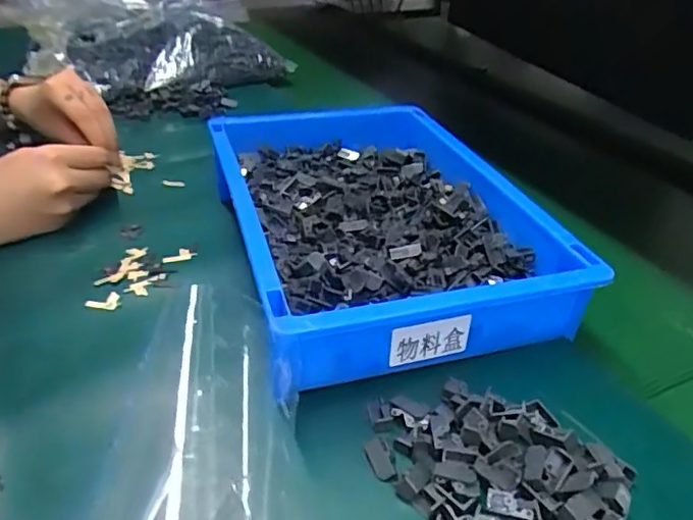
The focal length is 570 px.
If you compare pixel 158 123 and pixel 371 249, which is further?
pixel 158 123

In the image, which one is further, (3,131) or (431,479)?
(3,131)

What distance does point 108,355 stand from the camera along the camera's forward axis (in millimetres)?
383

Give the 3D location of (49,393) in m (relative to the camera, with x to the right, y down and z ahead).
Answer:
(-0.184, 0.082, 0.355)

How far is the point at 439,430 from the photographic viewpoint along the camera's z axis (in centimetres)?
30.4

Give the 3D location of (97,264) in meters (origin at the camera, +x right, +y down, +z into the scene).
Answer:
(-0.200, 0.004, 0.458)

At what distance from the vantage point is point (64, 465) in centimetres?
31.6

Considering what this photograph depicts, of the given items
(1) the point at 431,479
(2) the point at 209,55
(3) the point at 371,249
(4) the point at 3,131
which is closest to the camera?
(1) the point at 431,479

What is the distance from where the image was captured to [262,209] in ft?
1.428

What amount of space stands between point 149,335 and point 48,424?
0.083 metres

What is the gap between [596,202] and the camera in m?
0.709

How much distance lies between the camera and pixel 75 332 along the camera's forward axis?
1.301 ft

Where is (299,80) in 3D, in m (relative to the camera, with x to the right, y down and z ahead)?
(-0.070, -0.267, 0.848)

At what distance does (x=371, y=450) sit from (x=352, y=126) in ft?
1.101

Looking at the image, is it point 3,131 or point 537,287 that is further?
point 3,131

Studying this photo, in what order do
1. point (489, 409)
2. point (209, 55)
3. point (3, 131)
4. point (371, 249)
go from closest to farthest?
point (489, 409) < point (371, 249) < point (3, 131) < point (209, 55)

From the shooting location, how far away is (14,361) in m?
0.369

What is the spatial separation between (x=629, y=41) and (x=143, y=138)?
0.602 m

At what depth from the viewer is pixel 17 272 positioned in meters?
0.454

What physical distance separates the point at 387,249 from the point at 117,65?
57.6 cm

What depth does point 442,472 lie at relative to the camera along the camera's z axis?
28.8cm

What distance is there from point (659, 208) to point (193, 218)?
52.3cm
